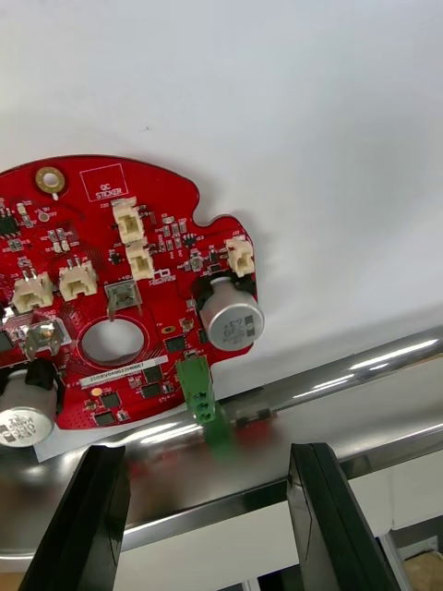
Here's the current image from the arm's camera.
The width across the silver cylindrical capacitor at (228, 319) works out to 1.5cm.
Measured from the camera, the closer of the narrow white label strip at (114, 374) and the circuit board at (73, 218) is the circuit board.
